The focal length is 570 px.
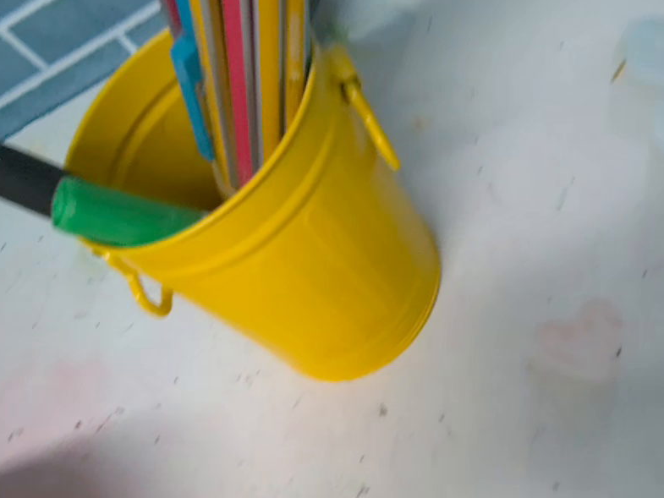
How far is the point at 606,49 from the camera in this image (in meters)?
0.286

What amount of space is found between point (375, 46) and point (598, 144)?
0.165m

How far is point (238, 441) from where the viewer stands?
279 millimetres

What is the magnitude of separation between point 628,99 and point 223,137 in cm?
19.6

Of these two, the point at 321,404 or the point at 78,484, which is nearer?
the point at 321,404

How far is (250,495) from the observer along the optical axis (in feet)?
0.859

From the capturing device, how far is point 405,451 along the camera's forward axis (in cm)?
23.6

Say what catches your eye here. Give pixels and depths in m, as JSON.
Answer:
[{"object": "pencil cup", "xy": [304, 274], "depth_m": 0.204}]

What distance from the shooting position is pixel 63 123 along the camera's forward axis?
0.505 meters

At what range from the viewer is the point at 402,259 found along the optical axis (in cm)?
23.6

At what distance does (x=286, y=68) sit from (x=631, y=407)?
0.545 ft

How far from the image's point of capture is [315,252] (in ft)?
0.659

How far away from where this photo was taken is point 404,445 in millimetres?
237

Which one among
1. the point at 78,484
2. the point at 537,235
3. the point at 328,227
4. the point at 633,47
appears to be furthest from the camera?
the point at 78,484

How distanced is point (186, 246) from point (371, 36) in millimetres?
246

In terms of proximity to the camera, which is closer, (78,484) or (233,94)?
(233,94)

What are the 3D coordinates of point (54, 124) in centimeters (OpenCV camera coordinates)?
(-20.8, -8.7, 50.9)

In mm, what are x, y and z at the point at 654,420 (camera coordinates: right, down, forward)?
(122, 60, 192)
